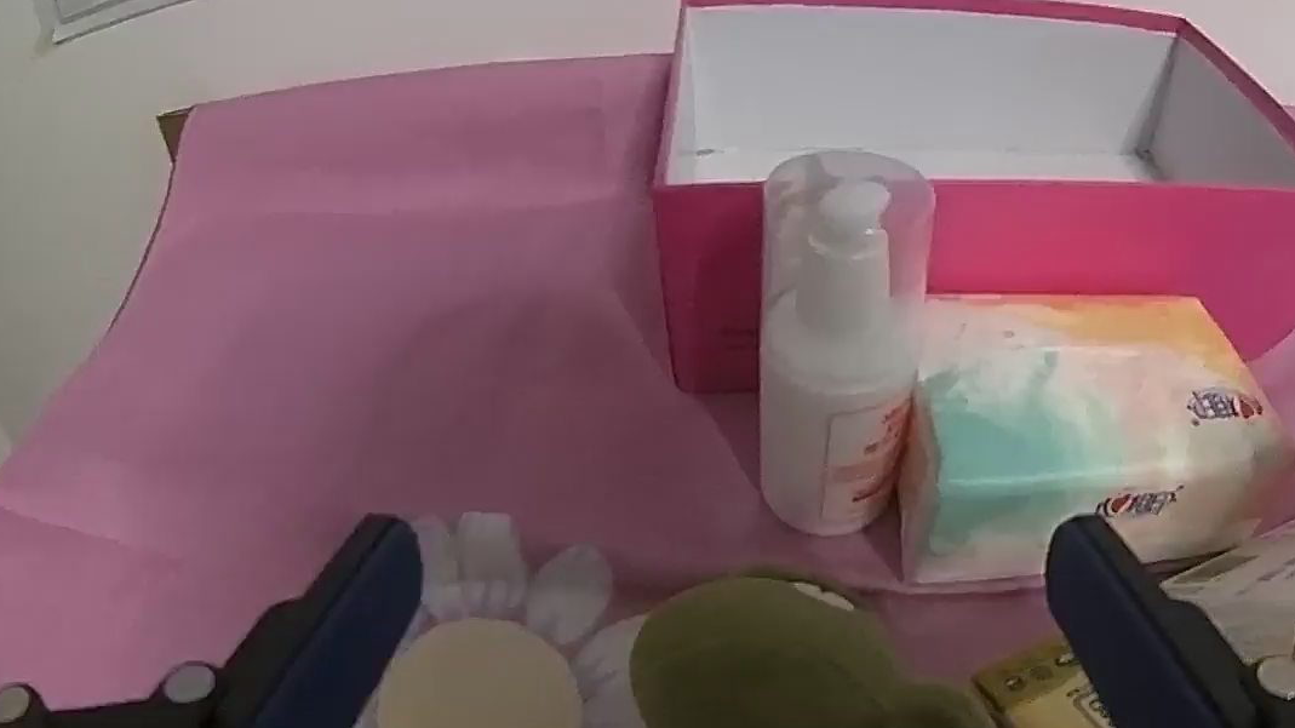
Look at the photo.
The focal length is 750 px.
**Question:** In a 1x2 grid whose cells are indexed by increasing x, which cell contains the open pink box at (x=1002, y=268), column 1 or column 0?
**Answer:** column 1

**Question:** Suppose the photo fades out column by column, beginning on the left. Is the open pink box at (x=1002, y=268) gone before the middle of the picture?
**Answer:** no

